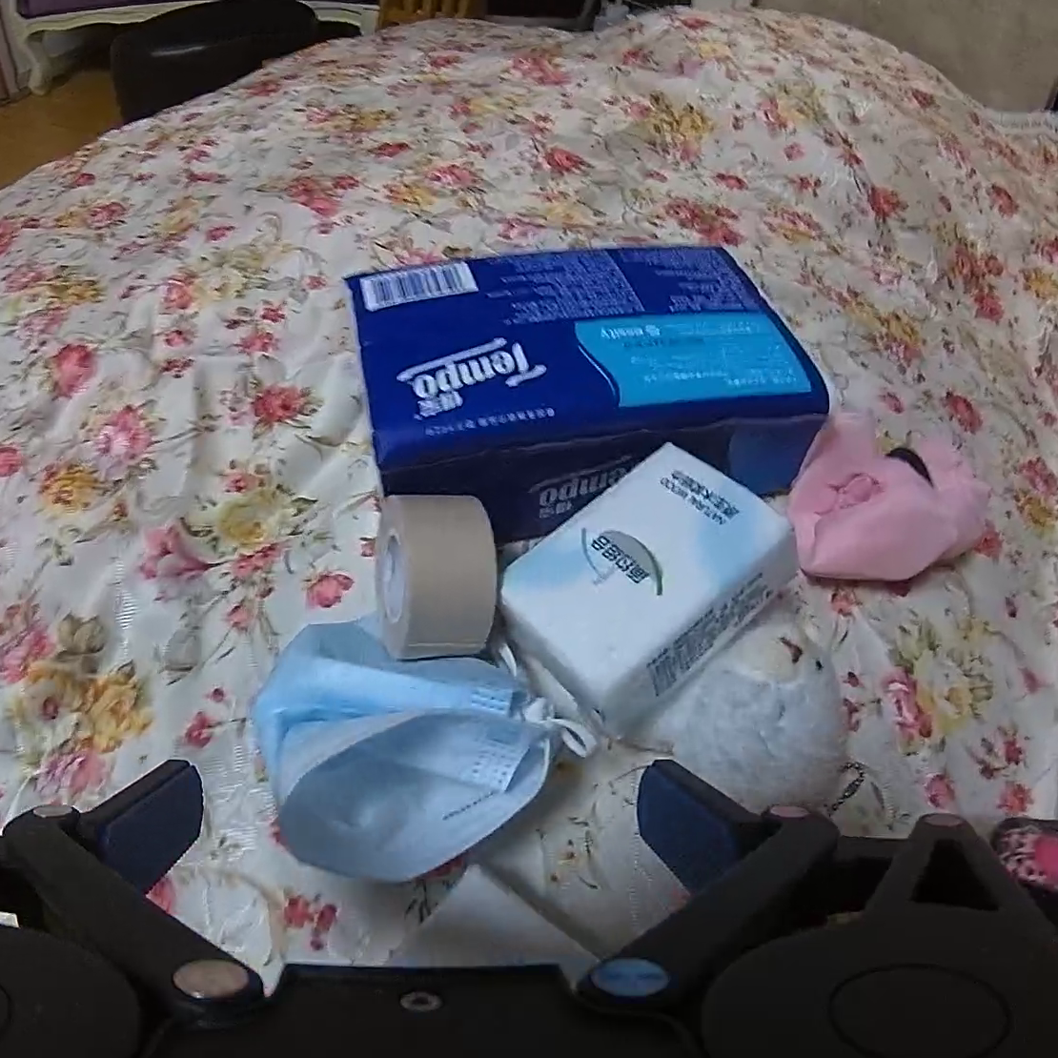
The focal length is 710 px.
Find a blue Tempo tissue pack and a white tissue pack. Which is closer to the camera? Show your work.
Blue Tempo tissue pack: pixel (589, 363), depth ≈ 20.3 cm
White tissue pack: pixel (647, 593), depth ≈ 17.2 cm
Comparison: 17.2 < 20.3
Answer: white tissue pack
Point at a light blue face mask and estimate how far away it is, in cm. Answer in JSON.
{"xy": [400, 772], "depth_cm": 17.3}
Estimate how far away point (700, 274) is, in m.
0.226
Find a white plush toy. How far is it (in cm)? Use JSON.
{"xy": [752, 715], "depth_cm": 16.4}
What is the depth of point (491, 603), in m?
0.189
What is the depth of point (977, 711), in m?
0.197
